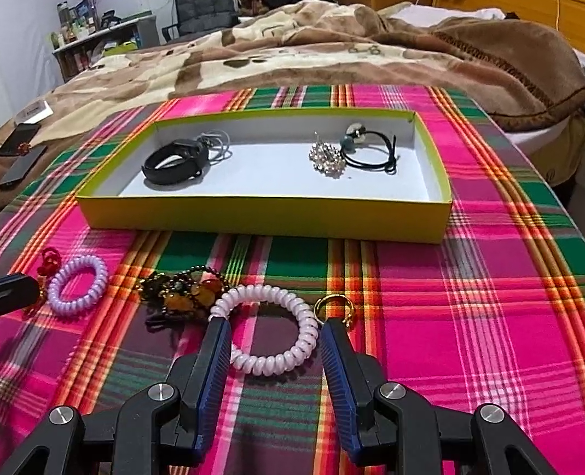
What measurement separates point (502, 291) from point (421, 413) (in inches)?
5.52

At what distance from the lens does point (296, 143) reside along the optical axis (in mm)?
319

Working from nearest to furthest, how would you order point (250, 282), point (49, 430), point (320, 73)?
point (49, 430) → point (250, 282) → point (320, 73)

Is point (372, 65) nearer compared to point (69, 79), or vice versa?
point (372, 65)

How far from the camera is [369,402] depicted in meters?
0.074

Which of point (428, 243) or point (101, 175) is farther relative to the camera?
point (101, 175)

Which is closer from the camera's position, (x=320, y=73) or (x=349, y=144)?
(x=349, y=144)

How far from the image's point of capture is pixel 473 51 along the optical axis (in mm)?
749

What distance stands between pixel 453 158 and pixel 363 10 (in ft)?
4.148

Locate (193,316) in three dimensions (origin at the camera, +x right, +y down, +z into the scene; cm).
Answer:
(-5.2, 4.2, 17.0)

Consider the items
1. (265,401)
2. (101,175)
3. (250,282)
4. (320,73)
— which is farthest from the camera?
(320,73)

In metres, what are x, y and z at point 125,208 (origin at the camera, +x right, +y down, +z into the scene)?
(-0.123, -0.022, 0.226)

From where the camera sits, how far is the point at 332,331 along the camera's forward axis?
4.25 inches

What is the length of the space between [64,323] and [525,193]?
1.205 ft

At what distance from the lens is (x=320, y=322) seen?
16.8cm

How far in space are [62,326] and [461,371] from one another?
0.235 m

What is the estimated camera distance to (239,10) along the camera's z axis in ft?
6.920

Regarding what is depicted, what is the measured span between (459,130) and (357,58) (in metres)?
0.593

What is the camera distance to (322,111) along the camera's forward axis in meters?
0.310

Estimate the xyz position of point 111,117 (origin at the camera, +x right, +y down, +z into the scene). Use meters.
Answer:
(-0.305, -0.206, 0.487)

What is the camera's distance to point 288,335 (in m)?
0.167

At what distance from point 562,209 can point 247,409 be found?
0.286 m

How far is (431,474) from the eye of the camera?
5.0 cm
